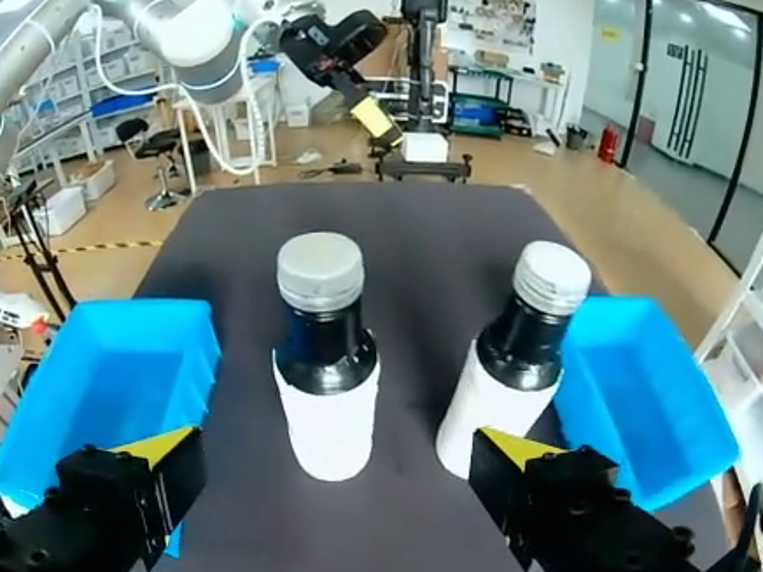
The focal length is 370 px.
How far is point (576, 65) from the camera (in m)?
3.25
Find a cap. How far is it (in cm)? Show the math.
Location: (317, 263)
Edge pixels: (277, 272), (363, 272)
Apparent size = 363 - 277 = 86 px
True size ≈ 3.8 cm
Depth = focal length * true size / apparent size = 370 * 3.8 / 86 = 16.3 cm
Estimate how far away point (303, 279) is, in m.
0.16
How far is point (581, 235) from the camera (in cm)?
203.8
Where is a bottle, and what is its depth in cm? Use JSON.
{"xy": [511, 368], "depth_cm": 19.3}
